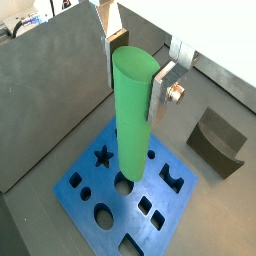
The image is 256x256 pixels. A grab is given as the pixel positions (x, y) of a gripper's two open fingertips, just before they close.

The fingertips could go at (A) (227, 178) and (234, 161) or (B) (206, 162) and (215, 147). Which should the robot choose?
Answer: B

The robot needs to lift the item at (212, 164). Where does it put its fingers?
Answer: [[210, 166], [219, 148]]

